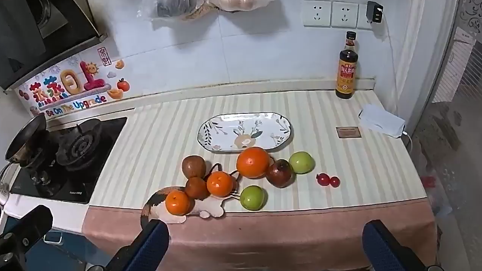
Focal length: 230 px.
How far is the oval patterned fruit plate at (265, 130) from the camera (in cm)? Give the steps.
Real size ≈ 27.9 cm
Opposite edges: (197, 135), (290, 129)
Apparent size = √((290 - 197)² + (135 - 129)²) = 93 px
Distance from the camera = focal length × real size / apparent size = 230 × 27.9 / 93 = 69.0 cm
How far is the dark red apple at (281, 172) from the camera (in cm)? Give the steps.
Real size ≈ 6.3 cm
Opposite edges: (269, 183), (290, 165)
Apparent size = √((290 - 269)² + (183 - 165)²) = 28 px
Distance from the camera = focal length × real size / apparent size = 230 × 6.3 / 28 = 51.8 cm
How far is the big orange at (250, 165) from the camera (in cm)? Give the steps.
Real size ≈ 8.0 cm
Opposite edges: (245, 177), (260, 147)
Apparent size = √((260 - 245)² + (177 - 147)²) = 34 px
Distance from the camera = focal length × real size / apparent size = 230 × 8.0 / 34 = 54.1 cm
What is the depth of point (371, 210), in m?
0.515
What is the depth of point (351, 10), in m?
0.595
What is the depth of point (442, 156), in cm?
60.3
